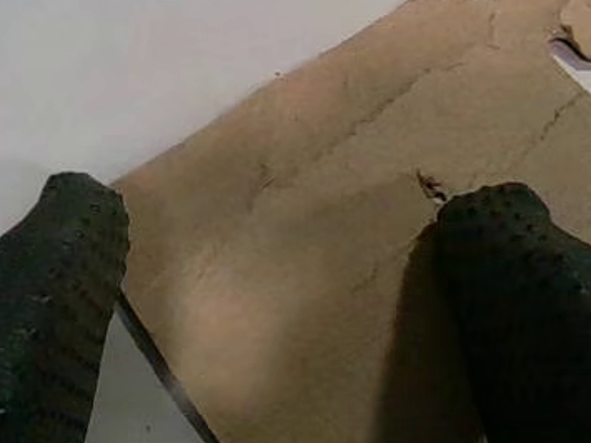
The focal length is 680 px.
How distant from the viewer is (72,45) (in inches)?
4.67

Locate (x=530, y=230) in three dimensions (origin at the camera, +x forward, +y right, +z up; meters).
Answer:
(0.086, 0.028, -0.001)

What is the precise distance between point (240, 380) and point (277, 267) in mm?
17

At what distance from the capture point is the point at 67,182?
93mm

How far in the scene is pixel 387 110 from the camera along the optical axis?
0.375ft

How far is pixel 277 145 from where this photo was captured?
0.362 feet

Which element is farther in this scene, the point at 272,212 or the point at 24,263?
the point at 272,212

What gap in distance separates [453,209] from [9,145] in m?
0.072

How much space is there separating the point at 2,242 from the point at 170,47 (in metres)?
0.055

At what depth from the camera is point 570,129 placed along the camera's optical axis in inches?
4.56

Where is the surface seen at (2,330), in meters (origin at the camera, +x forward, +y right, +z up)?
(0.061, -0.027, -0.010)

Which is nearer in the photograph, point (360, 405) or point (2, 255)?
point (2, 255)

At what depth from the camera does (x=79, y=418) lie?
7.6 cm

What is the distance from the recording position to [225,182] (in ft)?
0.349

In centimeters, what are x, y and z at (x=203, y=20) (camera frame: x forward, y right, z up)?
(12.1, -1.7, 3.7)

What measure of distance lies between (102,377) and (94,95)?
47 mm

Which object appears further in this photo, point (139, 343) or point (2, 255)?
point (139, 343)

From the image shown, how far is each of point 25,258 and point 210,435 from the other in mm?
37

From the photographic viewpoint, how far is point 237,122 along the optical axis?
0.366 feet

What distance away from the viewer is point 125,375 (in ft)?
0.321

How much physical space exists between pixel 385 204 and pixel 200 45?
0.043 m
